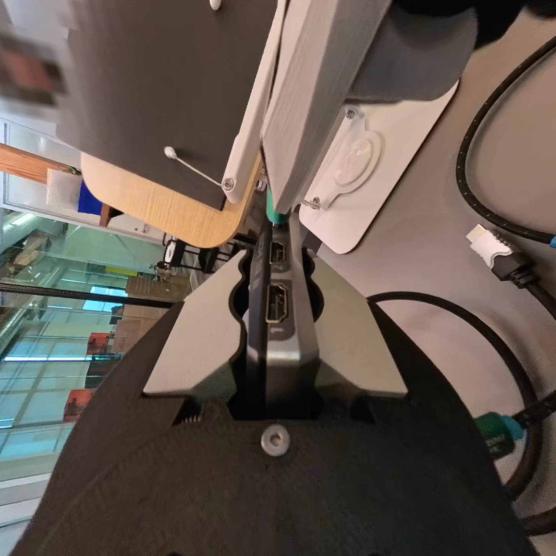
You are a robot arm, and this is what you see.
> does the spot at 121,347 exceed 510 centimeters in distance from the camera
No.
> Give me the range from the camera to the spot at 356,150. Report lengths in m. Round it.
Around 0.32 meters.
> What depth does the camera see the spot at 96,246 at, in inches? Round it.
Around 181 inches.
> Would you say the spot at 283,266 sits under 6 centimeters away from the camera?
No.
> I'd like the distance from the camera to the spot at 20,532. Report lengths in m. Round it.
Around 3.08 meters.
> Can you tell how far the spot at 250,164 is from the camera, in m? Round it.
Around 0.23 meters.
